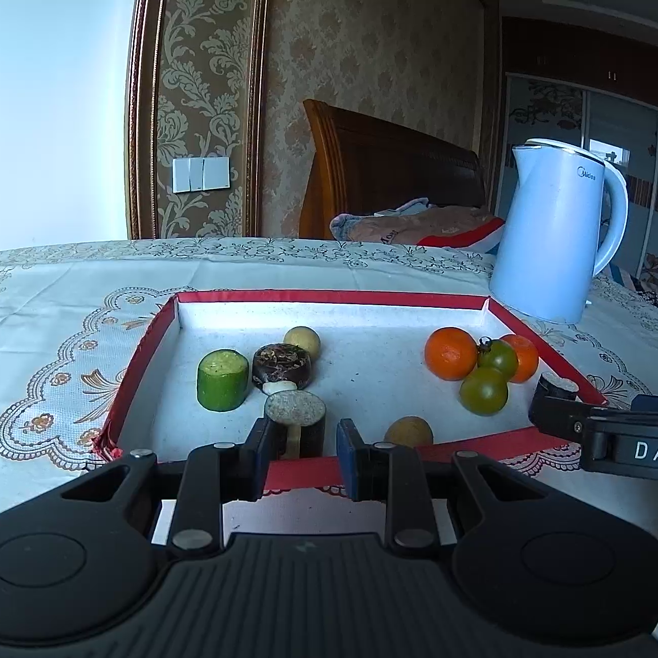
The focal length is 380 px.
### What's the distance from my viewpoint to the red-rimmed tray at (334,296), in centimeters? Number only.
34.1

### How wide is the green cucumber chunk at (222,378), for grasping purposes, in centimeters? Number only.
3.3

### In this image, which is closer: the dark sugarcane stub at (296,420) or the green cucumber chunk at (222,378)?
dark sugarcane stub

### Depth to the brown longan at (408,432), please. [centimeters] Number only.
19.7

